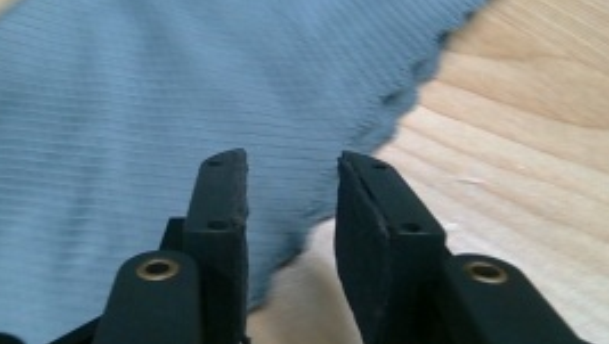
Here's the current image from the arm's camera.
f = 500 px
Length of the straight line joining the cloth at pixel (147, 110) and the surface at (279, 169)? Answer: Looks like 4.2 centimetres.
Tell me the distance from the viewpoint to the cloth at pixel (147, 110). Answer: 13.8 centimetres.
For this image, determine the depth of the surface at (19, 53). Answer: Maybe 14.9 centimetres.
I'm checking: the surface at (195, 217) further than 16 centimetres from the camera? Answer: No.
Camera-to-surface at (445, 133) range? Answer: It's roughly 14.2 centimetres from the lens.
